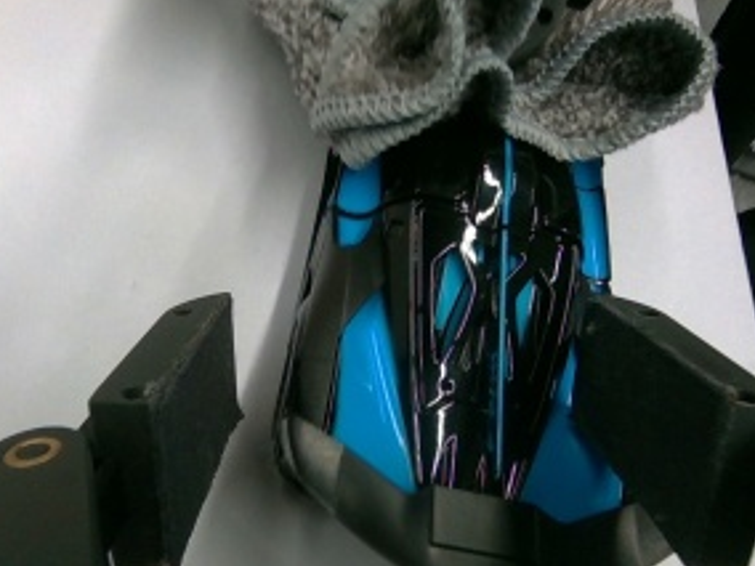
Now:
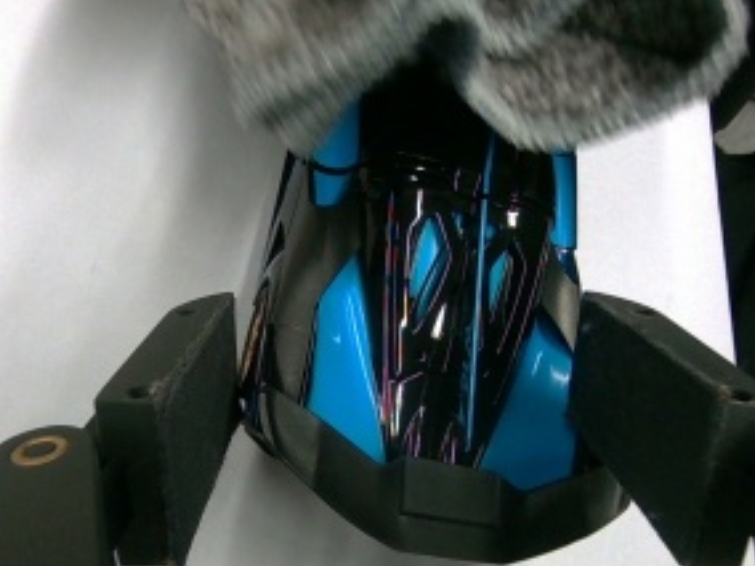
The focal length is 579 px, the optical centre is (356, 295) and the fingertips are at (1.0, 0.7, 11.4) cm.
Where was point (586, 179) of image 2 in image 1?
[616, 216]
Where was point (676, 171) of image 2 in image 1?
[701, 214]
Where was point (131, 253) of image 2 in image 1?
[172, 272]
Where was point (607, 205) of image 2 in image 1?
[638, 245]
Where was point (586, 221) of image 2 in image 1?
[618, 257]
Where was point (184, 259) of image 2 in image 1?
[226, 279]
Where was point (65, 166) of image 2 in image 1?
[110, 182]
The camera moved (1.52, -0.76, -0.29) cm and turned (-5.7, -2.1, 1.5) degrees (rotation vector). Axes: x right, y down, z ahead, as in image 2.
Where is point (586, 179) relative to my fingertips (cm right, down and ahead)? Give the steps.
In image 1: (616, 216)
Lens distortion: small
With the camera's turn undone = (616, 216) rotated by (5.7, 2.1, -1.5) degrees = (644, 147)
Parallax in x = 644 - 586 = 58 px
Pixels from centre = 644 - 356 = 288 px
Depth = (focal length · move right - pixels from centre · move ahead) / parallax = (579 · 1.52 - 288 · (-0.29)) / 58 = (880.08 - (-83.52)) / 58 = 963.6 / 58 = 16.6 cm
Right of the camera = (x - centre x) · depth / focal length = (586 - 356) · 16.6 / 579 = 6.6 cm
Down from the camera = (y - centre y) · depth / focal length = (179 - 295) · 16.6 / 579 = -3.3 cm
From the fingertips = (right, down, depth) - fingertips = (6.6, -3.3, 16.6) - (1.0, 0.7, 11.4) = (5.6, -4.0, 5.2) cm
Between the fingers? no
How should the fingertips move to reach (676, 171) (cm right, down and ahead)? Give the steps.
In image 1: (701, 214)
Lens distortion: small
With the camera's turn undone = (701, 214) rotated by (5.7, 2.1, -1.5) degrees = (735, 142)
Parallax in x = 735 - 676 = 59 px
Pixels from centre = 735 - 356 = 379 px
Depth = (focal length · move right - pixels from centre · move ahead) / parallax = (579 · 1.52 - 379 · (-0.29)) / 59 = (880.08 - (-109.91)) / 59 = 989.99 / 59 = 16.8 cm
Right of the camera = (x - centre x) · depth / focal length = (676 - 356) · 16.8 / 579 = 9.3 cm
Down from the camera = (y - centre y) · depth / focal length = (171 - 295) · 16.8 / 579 = -3.6 cm
From the fingertips = (right, down, depth) - fingertips = (9.3, -3.6, 16.8) - (1.0, 0.7, 11.4) = (8.3, -4.3, 5.4) cm
Between the fingers? no
